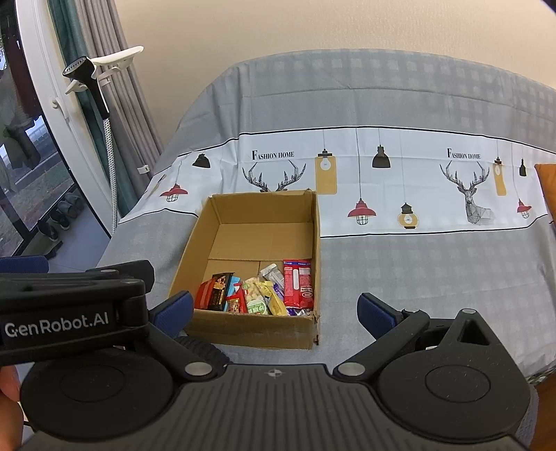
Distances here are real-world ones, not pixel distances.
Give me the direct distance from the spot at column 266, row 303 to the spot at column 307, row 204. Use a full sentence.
As the crow flies, the spot at column 266, row 303 to the spot at column 307, row 204 is 27.6 cm.
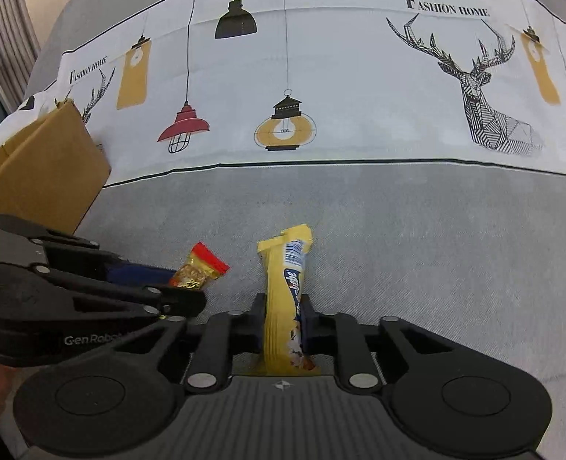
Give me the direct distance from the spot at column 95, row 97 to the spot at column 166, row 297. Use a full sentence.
As the crow flies, the spot at column 95, row 97 to the spot at column 166, row 297 is 42.6 cm.
